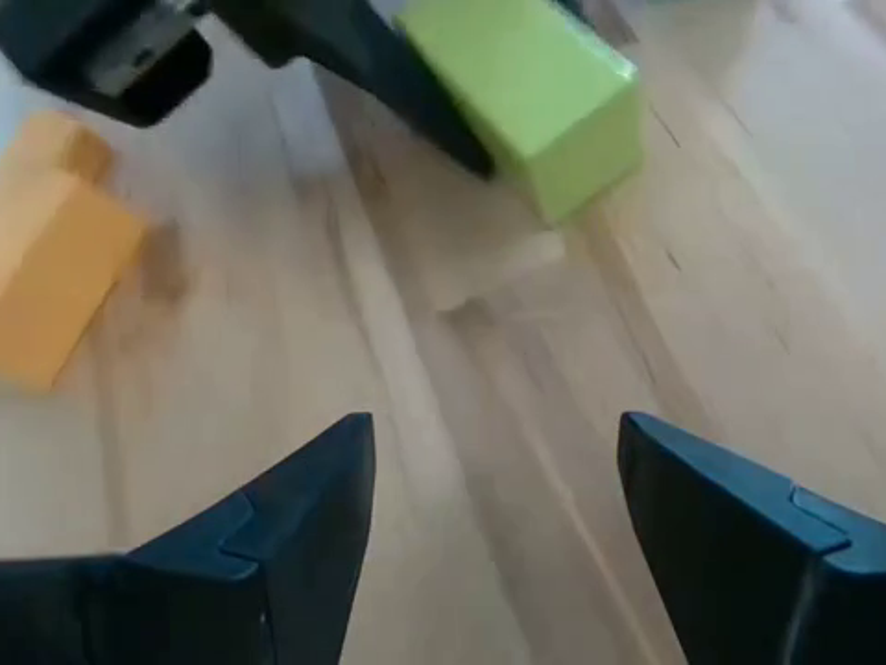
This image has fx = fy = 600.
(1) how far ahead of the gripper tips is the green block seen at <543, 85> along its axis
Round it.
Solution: About 4cm
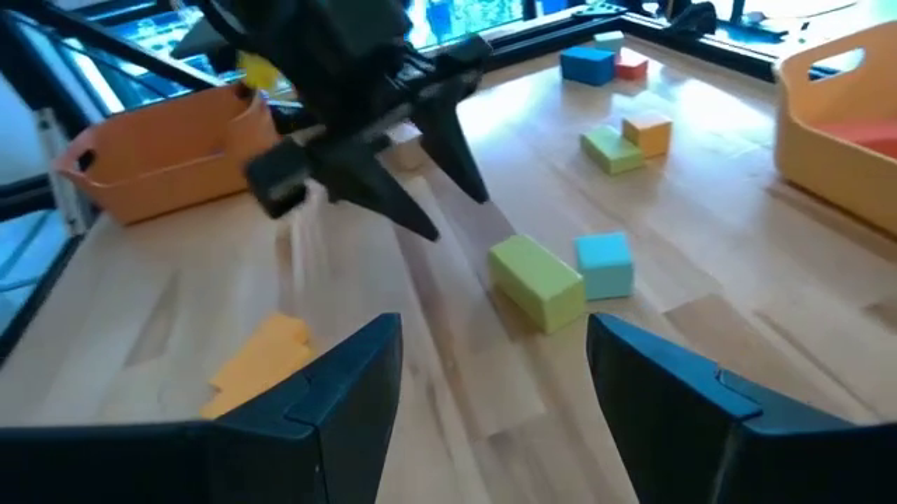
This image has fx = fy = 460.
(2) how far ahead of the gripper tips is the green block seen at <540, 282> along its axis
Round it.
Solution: About 14cm
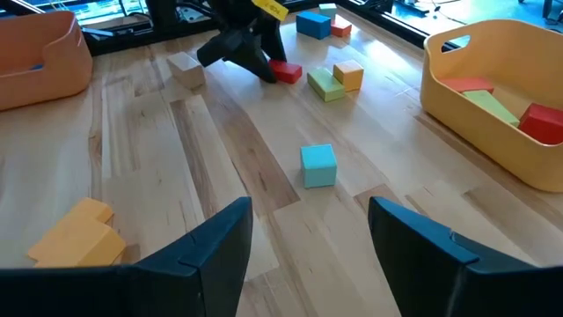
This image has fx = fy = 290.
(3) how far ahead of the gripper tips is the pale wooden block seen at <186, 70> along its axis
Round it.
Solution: About 32cm
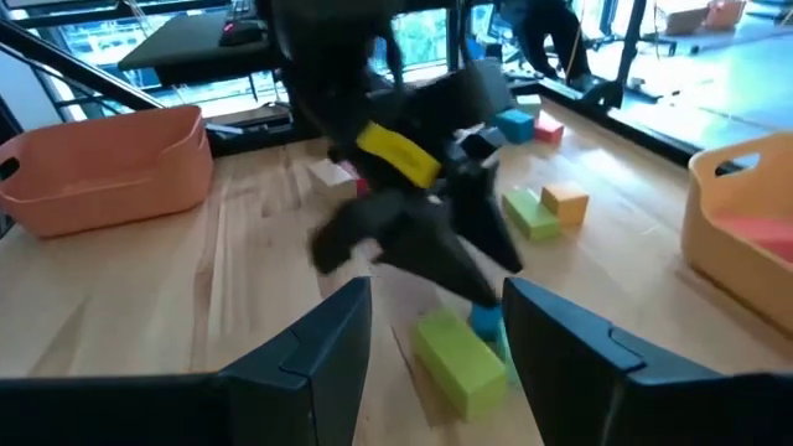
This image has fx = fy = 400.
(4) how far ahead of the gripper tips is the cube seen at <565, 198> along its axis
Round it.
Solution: About 24cm
